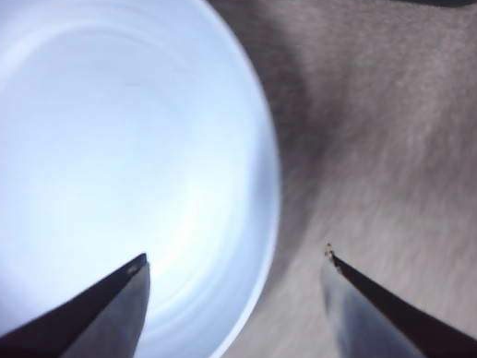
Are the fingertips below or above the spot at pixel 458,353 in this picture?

Above

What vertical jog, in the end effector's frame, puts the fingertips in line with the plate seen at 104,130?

Up 2.4cm

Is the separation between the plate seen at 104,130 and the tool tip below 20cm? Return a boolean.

True

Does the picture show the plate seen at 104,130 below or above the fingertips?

Above

